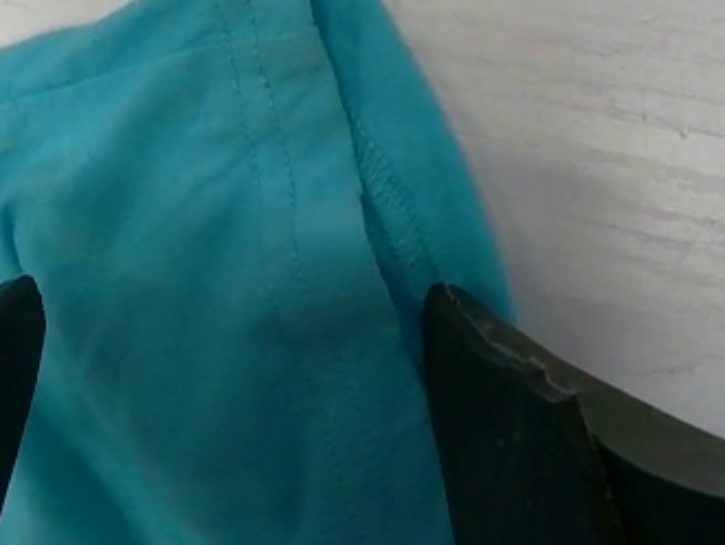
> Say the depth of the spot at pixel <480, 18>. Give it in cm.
14.7 cm, roughly.
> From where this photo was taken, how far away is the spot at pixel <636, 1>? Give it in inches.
The spot at pixel <636, 1> sits about 5.7 in away.
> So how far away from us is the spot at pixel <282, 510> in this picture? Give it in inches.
Somewhere near 6.2 in.
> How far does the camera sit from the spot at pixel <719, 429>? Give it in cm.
It's about 15.3 cm away.
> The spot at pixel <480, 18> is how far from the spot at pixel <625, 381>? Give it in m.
Roughly 0.067 m.
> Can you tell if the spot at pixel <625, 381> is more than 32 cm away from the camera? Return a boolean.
false
